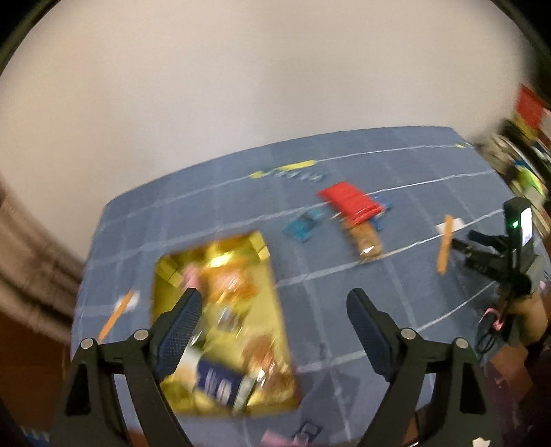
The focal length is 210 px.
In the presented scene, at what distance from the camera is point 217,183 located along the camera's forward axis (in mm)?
449

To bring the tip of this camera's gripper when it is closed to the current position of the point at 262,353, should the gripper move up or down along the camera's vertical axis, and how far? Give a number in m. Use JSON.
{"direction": "down", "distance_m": 0.119}

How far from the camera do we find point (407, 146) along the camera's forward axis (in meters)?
0.436

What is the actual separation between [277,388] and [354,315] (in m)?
0.185

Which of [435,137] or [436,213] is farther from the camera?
[435,137]

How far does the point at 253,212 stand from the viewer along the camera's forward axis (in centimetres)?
38.3

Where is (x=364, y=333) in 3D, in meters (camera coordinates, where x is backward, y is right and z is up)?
(-0.081, 0.040, -0.044)

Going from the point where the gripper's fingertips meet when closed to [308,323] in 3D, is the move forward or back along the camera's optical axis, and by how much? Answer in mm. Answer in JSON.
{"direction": "forward", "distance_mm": 128}

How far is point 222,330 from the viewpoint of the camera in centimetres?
26.4

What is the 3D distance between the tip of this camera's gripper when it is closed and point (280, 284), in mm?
170

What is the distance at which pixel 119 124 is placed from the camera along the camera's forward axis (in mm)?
360

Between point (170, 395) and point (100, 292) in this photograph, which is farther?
point (100, 292)

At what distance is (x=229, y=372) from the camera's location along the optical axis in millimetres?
210

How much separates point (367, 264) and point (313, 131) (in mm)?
372

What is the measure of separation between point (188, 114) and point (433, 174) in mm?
579

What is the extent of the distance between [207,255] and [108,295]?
25.6cm

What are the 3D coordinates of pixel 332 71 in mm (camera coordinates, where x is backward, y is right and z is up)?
(-365, 131, 370)

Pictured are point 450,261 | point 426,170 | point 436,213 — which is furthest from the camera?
point 426,170

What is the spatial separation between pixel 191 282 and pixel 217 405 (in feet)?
0.596

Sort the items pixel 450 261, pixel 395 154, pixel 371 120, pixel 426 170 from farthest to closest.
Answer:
pixel 371 120 → pixel 395 154 → pixel 426 170 → pixel 450 261

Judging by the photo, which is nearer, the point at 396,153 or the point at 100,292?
the point at 100,292

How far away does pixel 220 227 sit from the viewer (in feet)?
1.234

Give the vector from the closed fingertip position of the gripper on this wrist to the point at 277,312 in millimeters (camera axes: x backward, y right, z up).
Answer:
(-144, 4, -71)

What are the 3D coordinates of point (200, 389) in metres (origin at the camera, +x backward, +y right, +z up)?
(-0.207, -0.095, -0.199)

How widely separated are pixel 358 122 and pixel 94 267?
0.776 metres

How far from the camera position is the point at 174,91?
0.346 m

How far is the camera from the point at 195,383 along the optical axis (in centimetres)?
21.0
